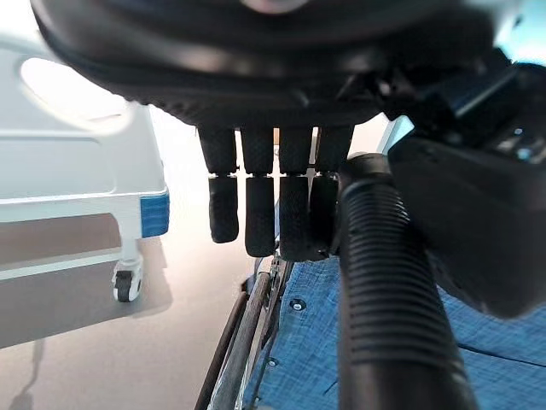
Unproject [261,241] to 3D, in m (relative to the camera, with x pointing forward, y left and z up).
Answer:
(0.126, 0.012, -0.013)

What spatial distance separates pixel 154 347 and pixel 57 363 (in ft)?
0.57

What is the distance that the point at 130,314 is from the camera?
0.60 metres

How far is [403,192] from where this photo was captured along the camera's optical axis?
6.5 cm

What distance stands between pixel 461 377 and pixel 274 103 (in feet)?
0.22

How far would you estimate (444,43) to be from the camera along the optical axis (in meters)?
0.05

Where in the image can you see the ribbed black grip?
(389, 300)

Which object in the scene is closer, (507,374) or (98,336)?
(507,374)

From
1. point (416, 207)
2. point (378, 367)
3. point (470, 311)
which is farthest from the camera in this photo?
point (470, 311)

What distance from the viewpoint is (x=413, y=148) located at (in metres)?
0.06

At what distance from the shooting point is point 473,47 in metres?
0.05

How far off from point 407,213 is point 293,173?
0.186 feet

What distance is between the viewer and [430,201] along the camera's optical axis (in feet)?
0.20

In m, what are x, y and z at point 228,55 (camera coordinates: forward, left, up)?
(0.052, 0.012, 0.032)

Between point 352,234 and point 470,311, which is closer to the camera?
point 352,234

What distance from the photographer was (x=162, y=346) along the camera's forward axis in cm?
58.6

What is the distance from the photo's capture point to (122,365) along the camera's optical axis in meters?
0.54

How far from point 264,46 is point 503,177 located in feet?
0.17
